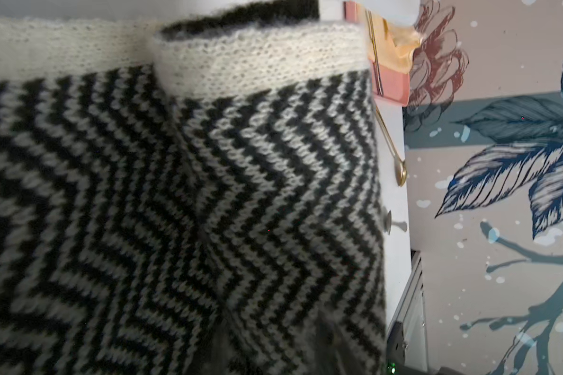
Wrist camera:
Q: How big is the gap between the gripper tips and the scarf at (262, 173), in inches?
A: 1.8 inches.
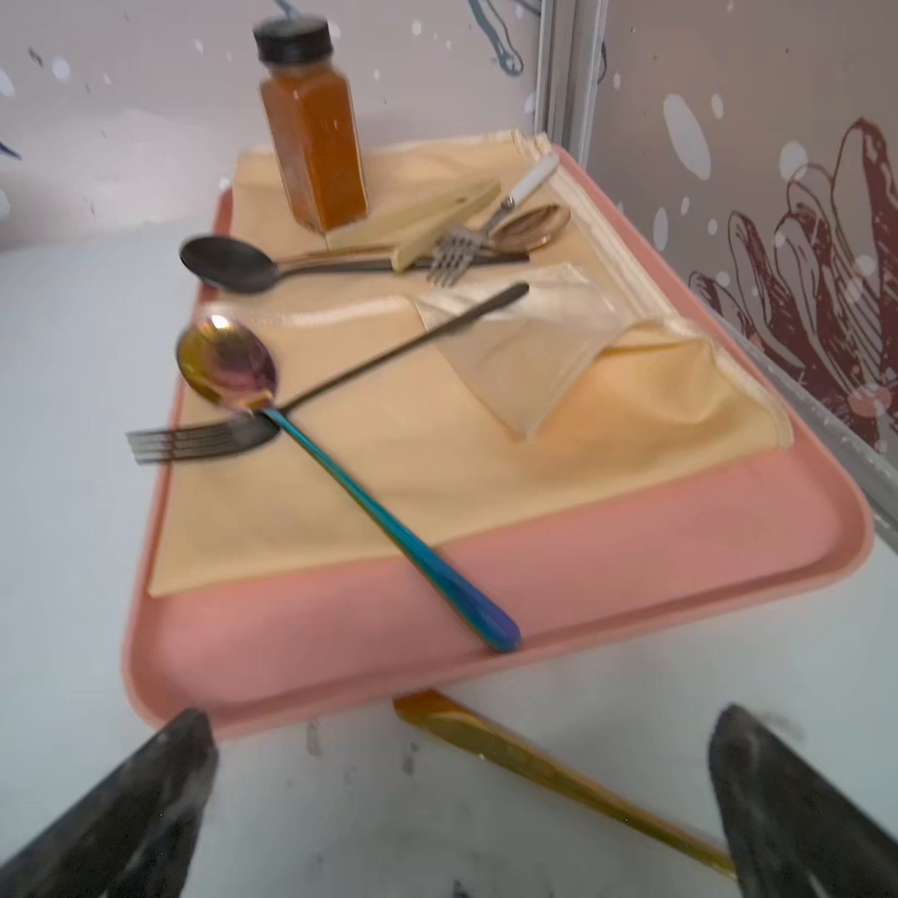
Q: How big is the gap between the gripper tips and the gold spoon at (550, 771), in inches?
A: 2.9 inches.
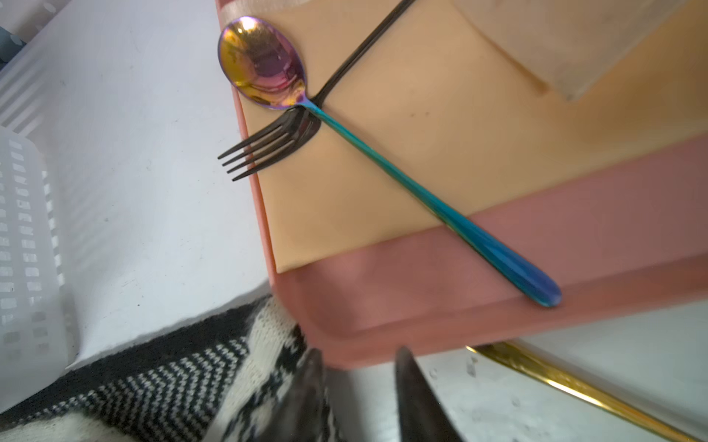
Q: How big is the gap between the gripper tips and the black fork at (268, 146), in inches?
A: 4.6 inches.
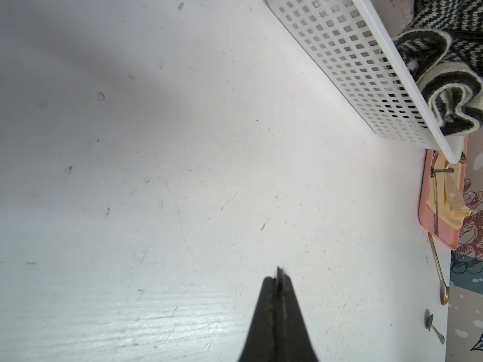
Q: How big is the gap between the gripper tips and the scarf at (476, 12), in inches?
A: 13.2 inches.
